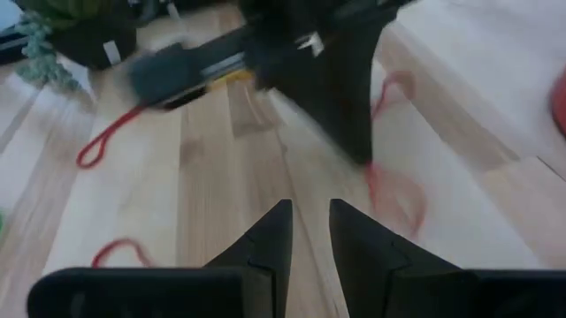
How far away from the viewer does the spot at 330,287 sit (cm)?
approximately 14 cm
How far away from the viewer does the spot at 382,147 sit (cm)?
approximately 19 cm
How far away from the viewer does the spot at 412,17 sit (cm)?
approximately 28 cm
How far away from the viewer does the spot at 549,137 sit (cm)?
approximately 17 cm
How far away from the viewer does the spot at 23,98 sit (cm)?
approximately 33 cm
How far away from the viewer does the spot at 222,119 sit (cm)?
approximately 24 cm
